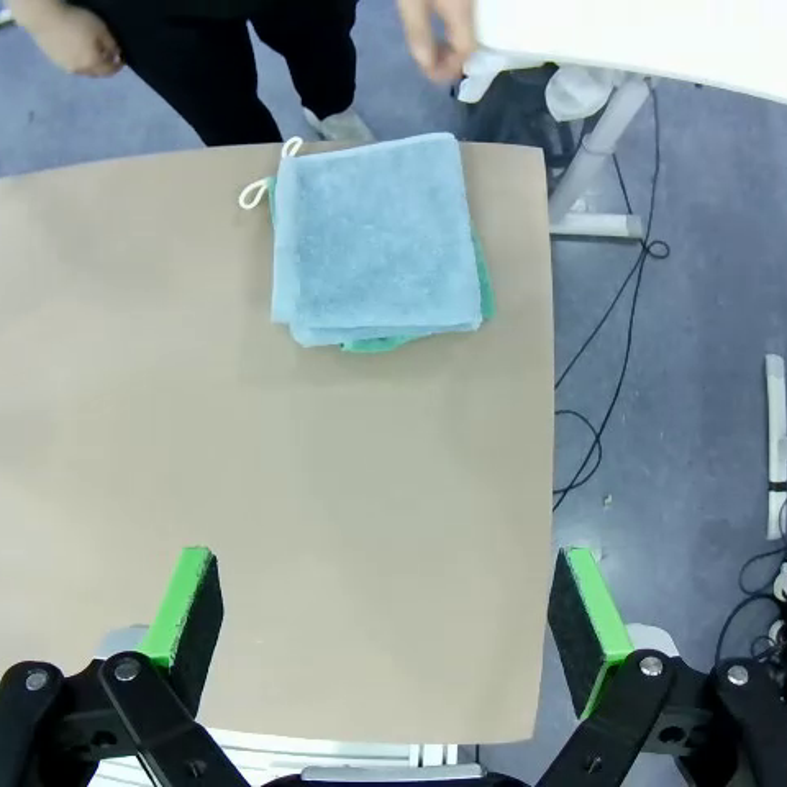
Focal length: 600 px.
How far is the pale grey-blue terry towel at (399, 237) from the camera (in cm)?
54.5
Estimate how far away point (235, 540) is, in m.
0.55
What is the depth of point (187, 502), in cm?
55.0
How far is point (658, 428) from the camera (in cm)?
138.8
